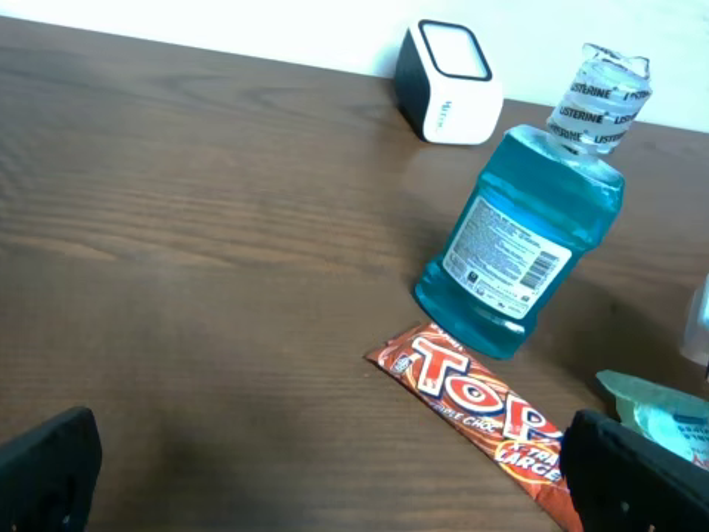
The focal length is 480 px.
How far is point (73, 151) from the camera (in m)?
0.363
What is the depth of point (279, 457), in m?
0.231
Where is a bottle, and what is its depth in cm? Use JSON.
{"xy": [547, 200], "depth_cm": 23.8}
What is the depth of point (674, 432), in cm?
26.4
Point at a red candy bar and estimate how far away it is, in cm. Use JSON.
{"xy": [421, 356], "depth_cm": 27.4}
